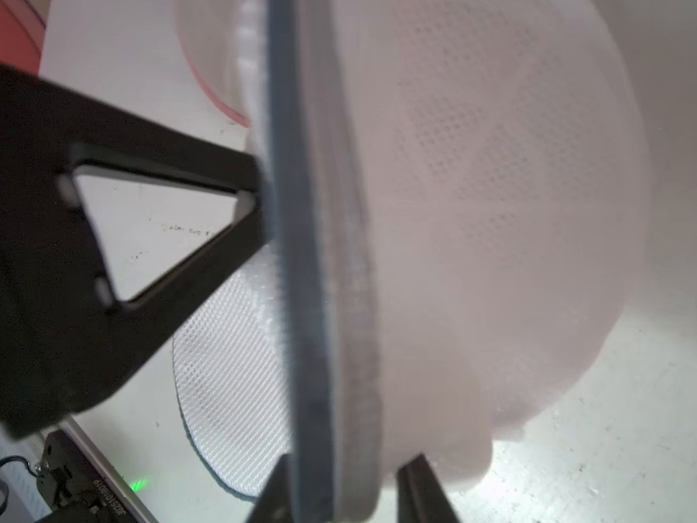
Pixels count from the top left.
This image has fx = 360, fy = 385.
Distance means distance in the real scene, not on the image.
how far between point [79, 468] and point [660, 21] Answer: 51.8 centimeters
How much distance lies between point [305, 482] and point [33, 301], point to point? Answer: 6.3 centimeters
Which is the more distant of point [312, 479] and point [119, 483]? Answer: point [119, 483]
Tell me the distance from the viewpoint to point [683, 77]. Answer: 14.7 centimeters
